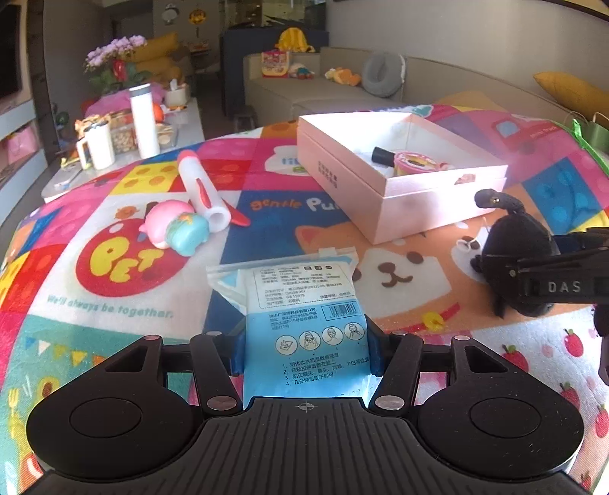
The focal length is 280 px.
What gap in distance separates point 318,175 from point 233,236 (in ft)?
0.436

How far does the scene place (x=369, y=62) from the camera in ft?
4.476

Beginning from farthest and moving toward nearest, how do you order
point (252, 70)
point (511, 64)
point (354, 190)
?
1. point (252, 70)
2. point (511, 64)
3. point (354, 190)

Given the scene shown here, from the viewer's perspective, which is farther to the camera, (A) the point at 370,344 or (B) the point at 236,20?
(B) the point at 236,20

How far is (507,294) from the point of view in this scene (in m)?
0.177

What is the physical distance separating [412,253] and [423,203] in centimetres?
4.6

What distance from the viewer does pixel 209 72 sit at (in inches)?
128.00

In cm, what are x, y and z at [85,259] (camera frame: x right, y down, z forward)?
(-22.1, 0.8, 22.3)

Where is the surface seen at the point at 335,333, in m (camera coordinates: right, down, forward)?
(0.013, 0.035, 0.120)

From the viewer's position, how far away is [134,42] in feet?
3.348

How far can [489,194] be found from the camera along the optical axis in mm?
185

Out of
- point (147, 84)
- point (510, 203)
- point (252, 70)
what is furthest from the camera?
point (252, 70)

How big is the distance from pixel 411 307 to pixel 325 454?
174 millimetres

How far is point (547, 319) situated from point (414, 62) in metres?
1.488

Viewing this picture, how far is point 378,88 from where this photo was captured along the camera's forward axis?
4.462 ft

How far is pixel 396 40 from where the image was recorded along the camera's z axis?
1.461m

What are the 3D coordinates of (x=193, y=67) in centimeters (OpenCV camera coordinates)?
(-159.7, -261.1, 321.4)

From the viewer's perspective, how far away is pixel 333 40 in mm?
2111

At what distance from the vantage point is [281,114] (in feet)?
4.626

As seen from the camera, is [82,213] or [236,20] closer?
[82,213]

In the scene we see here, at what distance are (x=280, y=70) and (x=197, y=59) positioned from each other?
8.007 feet

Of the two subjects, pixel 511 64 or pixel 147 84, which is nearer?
pixel 147 84

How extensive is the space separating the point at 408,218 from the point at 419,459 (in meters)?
0.231
